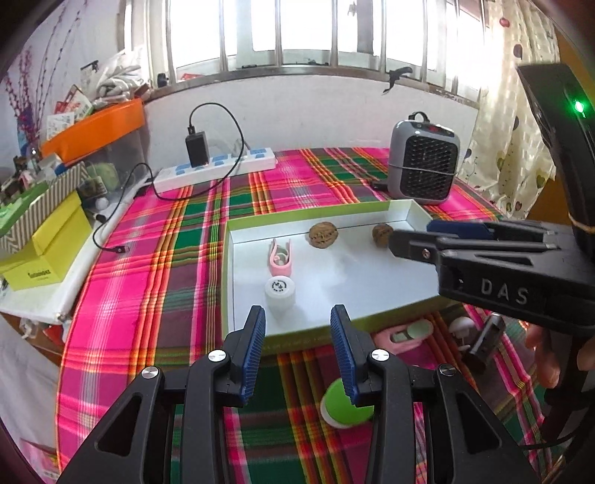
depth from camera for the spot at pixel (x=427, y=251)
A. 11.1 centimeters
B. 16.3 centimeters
A.
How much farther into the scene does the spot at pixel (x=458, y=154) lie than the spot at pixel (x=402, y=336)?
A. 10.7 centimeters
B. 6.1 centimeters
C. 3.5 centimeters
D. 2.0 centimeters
A.
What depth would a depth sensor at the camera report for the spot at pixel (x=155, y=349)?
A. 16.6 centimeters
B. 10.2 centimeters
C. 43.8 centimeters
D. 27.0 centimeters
A.
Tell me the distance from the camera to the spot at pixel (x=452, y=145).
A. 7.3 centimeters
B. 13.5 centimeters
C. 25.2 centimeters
C.
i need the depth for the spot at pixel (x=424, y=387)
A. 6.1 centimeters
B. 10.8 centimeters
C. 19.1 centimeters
A.
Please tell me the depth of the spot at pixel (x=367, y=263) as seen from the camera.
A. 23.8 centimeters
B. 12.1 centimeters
A.
